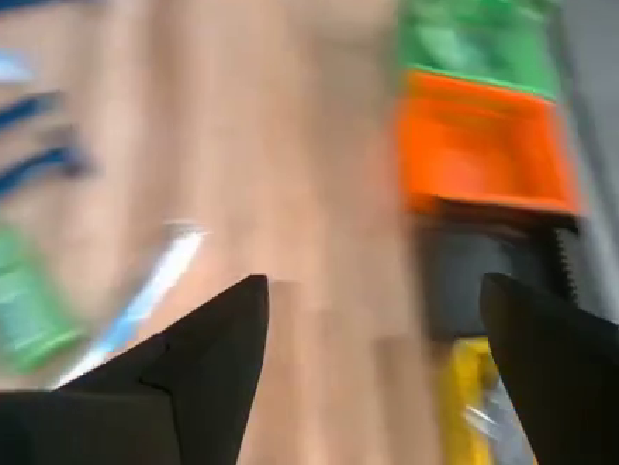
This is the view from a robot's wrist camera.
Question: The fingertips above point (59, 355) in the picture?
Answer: Yes.

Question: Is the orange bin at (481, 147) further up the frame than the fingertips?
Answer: Yes.

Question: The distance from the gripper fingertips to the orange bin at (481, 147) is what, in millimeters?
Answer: The fingertips are 375 millimeters from the orange bin at (481, 147).

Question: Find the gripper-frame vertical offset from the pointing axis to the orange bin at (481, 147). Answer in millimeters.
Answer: In the end effector's frame, the vertical correction needed to align with the orange bin at (481, 147) is 44 millimeters down.

